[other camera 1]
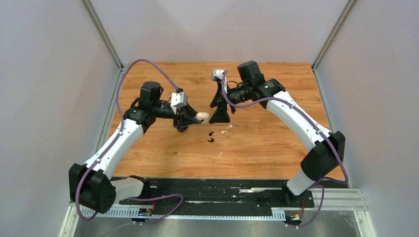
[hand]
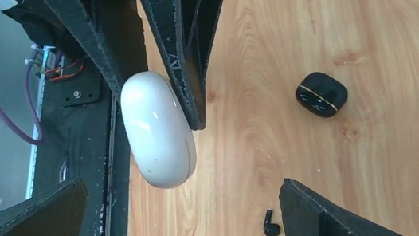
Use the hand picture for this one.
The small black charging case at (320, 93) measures 5 cm across.
